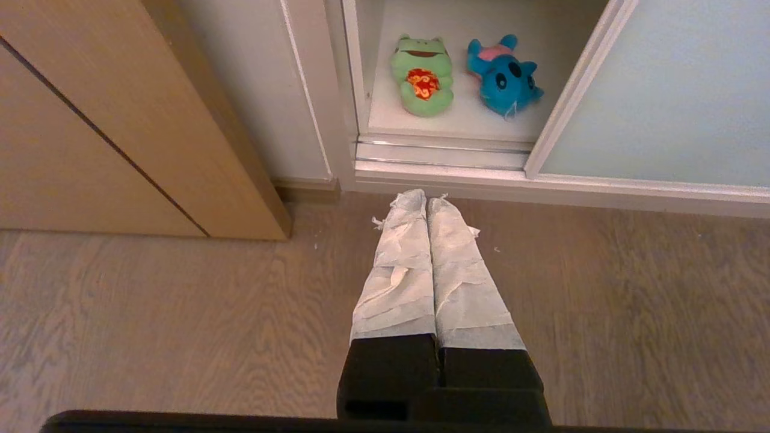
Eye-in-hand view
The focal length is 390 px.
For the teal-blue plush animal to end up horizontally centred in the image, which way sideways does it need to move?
left
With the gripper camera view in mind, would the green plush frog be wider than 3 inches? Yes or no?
Yes
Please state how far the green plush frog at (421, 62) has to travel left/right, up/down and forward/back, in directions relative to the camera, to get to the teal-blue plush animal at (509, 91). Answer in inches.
6.4 right, 2.7 down, 1.3 back
